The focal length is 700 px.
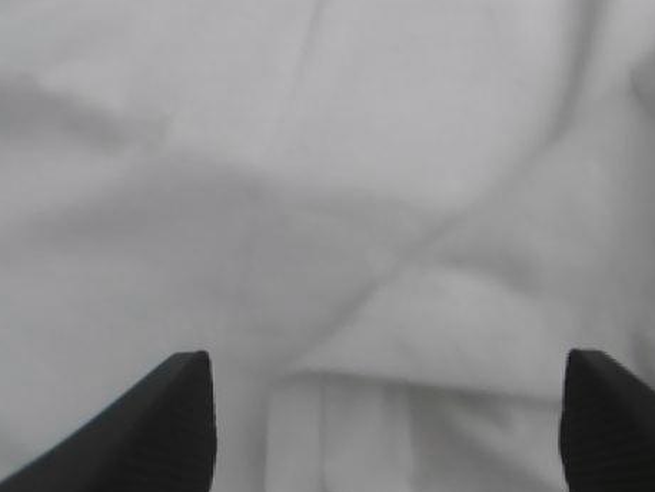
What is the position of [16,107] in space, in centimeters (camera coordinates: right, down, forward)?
(-9.7, -4.4, 22.9)

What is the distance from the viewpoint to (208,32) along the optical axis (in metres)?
0.214

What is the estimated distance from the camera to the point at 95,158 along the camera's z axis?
0.224 m

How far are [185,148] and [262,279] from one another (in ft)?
0.151

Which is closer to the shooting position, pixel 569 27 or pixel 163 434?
pixel 163 434

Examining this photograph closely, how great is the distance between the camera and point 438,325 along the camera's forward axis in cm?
20.2

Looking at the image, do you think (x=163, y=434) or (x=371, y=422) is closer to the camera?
(x=163, y=434)

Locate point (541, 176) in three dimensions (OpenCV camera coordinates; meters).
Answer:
(0.059, -0.019, 0.193)

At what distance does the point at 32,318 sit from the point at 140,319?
0.037m

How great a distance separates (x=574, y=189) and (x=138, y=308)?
137mm

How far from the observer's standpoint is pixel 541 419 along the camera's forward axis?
7.72 inches

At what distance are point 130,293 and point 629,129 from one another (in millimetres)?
156

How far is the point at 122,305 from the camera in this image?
0.229 metres

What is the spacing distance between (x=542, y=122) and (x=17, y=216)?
0.165 m

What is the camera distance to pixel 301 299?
0.705 ft

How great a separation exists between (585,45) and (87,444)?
15.9 centimetres

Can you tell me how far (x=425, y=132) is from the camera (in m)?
0.200

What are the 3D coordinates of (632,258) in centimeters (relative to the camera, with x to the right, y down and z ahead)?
(8.3, 0.3, 18.8)

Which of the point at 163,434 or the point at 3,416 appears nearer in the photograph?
the point at 163,434

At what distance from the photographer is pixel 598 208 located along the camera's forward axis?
0.189 metres

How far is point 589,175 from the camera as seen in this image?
18.9 cm
